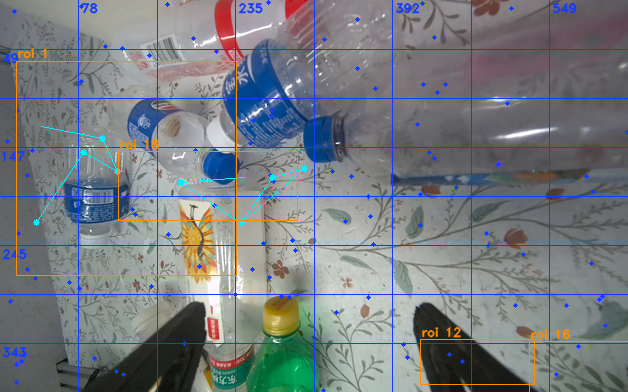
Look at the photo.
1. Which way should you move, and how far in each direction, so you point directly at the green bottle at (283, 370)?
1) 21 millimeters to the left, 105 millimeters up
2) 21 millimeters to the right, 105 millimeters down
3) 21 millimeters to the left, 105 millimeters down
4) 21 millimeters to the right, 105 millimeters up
3
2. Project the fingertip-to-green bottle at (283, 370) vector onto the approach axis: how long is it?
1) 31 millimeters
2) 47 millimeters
1
